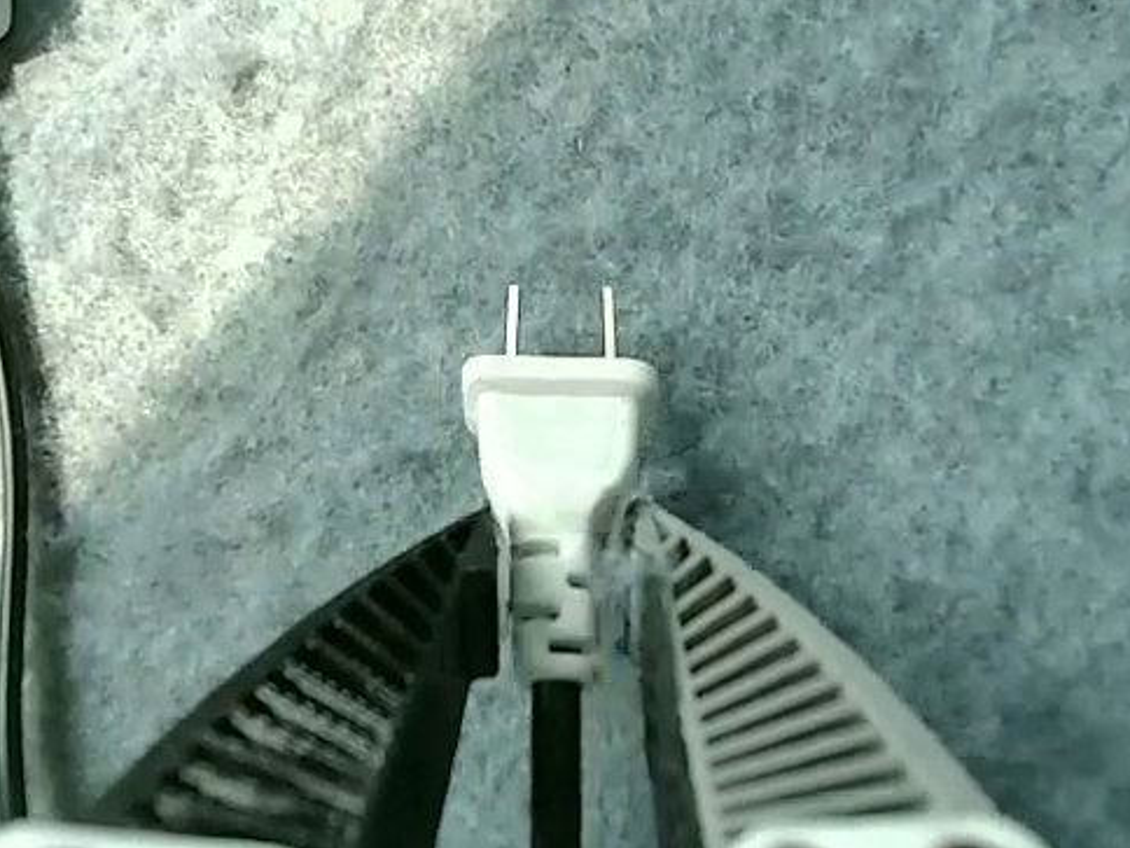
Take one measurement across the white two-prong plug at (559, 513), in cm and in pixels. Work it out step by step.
Real size ≈ 3.9 cm
Edge pixels: (559, 358), (559, 680)
Size in pixels = 680 − 358 = 322 px
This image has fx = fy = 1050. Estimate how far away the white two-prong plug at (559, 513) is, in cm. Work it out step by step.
Distance = focal length × real size / size in pixels = 1050 × 3.9 / 322 = 12.7 cm
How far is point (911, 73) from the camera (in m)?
0.163
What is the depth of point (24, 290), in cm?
16.9
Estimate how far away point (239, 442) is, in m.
0.157
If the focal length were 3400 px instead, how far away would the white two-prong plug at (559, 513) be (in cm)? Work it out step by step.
Distance = focal length × real size / size in pixels = 3400 × 3.9 / 322 = 41.2 cm
